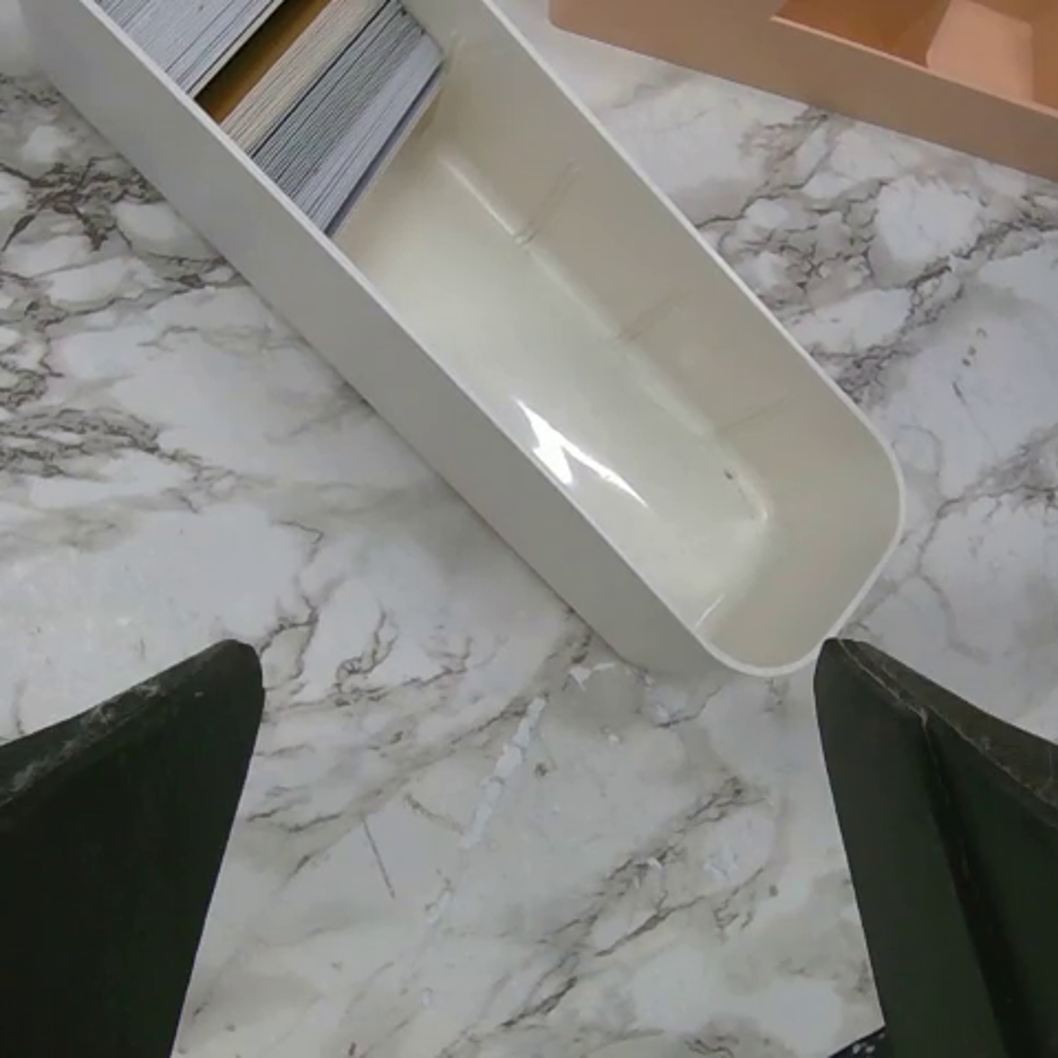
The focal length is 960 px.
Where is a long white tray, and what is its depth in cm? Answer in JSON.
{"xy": [549, 336], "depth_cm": 37.4}
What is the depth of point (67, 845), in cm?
9.1
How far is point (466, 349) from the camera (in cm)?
35.9
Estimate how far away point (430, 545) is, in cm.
34.7
